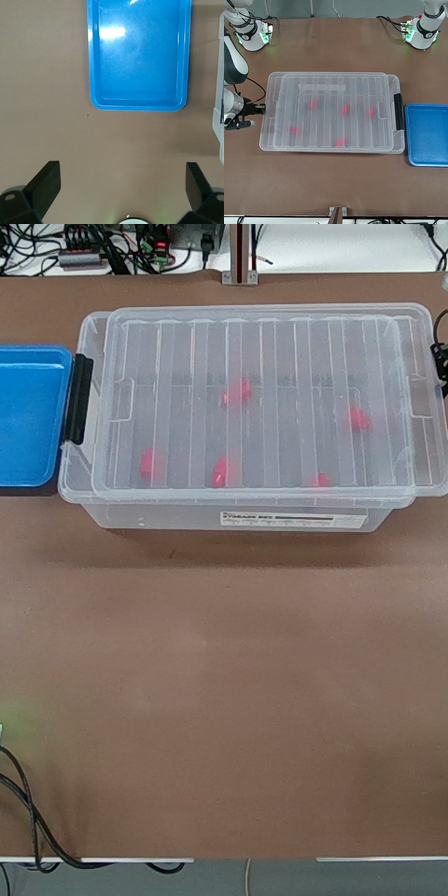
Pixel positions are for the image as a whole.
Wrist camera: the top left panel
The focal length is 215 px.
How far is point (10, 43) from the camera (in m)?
0.60
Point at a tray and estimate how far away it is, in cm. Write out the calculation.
Location: (138, 47)
Opposite edges: (88, 46), (189, 46)
Span in pixels = 189 - 88 = 101 px
True span: about 26.7 cm
Distance from the camera = focal length * true span / span in pixels = 215 * 26.7 / 101 = 56.8 cm
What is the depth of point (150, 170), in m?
0.66
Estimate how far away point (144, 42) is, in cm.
58.3
